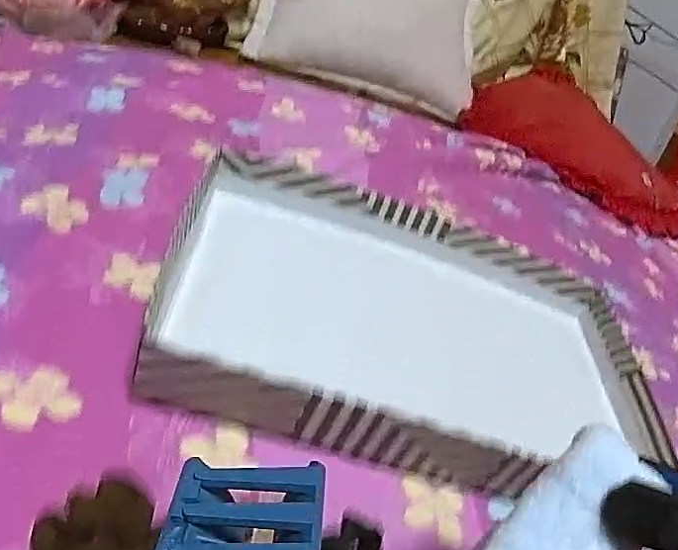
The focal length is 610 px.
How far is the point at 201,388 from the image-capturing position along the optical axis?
259 millimetres

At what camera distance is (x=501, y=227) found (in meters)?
0.614

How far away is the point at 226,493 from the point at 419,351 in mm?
266

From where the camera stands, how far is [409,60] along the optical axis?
1.006 meters

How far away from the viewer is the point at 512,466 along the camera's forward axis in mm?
282

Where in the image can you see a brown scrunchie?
(91, 531)

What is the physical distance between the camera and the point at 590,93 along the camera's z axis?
1.177 meters

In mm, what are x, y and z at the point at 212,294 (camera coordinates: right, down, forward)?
(-73, 11, 348)

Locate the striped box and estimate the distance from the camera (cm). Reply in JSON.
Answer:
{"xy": [358, 325], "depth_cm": 37.4}

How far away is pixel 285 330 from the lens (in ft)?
1.128

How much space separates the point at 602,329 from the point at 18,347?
1.385 feet

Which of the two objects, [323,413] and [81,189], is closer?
[323,413]

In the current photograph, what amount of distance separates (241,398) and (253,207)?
215mm

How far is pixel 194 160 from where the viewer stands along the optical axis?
49.2cm

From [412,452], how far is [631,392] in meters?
0.223

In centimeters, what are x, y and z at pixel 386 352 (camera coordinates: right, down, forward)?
(2.9, 4.6, 36.4)

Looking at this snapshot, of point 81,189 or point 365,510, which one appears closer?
point 365,510

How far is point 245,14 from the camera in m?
0.955

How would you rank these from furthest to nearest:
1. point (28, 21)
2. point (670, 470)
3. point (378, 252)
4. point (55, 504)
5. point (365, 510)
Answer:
point (28, 21) > point (378, 252) > point (365, 510) > point (55, 504) > point (670, 470)
